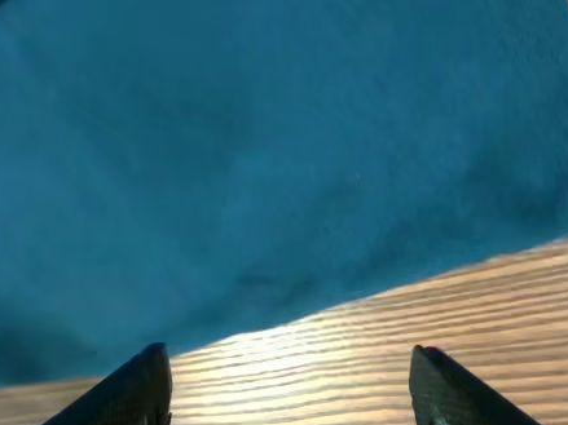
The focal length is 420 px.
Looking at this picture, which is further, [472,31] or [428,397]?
[472,31]

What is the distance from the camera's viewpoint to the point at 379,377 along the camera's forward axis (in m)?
0.211

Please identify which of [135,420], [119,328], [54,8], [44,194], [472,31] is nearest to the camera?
[135,420]

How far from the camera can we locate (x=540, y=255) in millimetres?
163

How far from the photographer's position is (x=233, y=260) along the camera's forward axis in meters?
0.211

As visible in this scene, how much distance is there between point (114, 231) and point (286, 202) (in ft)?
0.334

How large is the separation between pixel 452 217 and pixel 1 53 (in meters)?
0.224

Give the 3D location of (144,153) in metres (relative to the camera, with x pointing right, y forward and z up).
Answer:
(-0.067, 0.204, 0.029)

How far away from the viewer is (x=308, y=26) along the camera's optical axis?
158 mm

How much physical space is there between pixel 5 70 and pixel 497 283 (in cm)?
25.2

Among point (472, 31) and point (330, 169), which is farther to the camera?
point (330, 169)

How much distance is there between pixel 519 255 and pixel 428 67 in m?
0.083

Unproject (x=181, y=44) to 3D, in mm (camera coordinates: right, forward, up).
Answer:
(-43, 177, 71)

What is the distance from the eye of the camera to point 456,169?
0.161 m

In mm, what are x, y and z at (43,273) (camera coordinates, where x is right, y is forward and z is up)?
(-147, 262, -37)

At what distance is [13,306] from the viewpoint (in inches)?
11.16

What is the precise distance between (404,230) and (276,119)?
72 millimetres

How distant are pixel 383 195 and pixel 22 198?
201mm

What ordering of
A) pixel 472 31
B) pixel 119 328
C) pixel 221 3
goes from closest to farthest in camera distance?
pixel 472 31, pixel 221 3, pixel 119 328

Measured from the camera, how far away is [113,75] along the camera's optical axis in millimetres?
193

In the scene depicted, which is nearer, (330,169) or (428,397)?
(428,397)

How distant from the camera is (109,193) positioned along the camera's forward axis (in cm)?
22.0

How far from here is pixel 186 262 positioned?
0.727 ft
